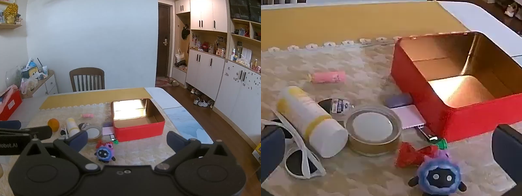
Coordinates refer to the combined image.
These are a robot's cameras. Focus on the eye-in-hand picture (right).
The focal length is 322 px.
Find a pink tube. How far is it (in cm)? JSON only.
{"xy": [329, 78], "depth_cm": 50.8}
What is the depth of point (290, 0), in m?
1.268
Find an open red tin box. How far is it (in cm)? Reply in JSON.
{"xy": [478, 113], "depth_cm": 42.1}
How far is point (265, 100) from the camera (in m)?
0.454
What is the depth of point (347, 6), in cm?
76.2
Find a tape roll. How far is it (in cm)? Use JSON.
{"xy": [374, 130], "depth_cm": 41.3}
